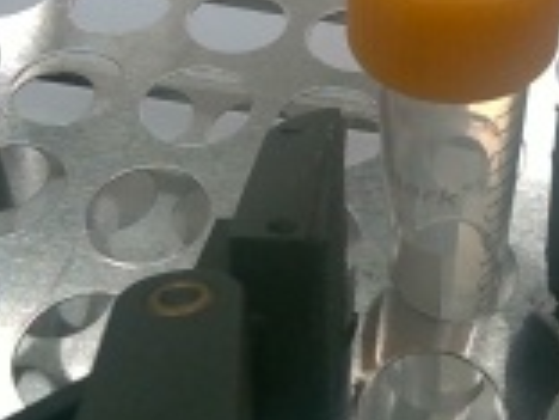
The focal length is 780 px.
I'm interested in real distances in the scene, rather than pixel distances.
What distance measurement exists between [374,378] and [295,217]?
0.111ft

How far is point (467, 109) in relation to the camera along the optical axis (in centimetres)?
7.2

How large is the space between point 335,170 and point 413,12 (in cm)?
2.8

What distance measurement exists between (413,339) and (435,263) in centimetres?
1.8

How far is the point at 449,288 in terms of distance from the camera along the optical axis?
0.329ft

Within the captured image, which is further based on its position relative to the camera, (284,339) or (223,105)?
(223,105)

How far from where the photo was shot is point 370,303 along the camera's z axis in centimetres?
10.5

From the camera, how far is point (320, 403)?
7.7cm

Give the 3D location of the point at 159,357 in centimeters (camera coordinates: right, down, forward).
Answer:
(-0.9, 1.1, 6.3)

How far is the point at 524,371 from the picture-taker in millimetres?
101

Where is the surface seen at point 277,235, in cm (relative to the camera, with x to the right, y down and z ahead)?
(0.0, 0.2, 7.4)

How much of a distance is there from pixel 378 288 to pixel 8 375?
0.159 feet

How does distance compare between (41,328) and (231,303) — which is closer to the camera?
(231,303)

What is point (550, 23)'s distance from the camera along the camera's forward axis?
0.067 m

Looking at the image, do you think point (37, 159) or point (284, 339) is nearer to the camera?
point (284, 339)

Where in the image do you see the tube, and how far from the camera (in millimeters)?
(456,91), 69 millimeters

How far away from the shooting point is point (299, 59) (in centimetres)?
14.1

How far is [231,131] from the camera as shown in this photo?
0.131m
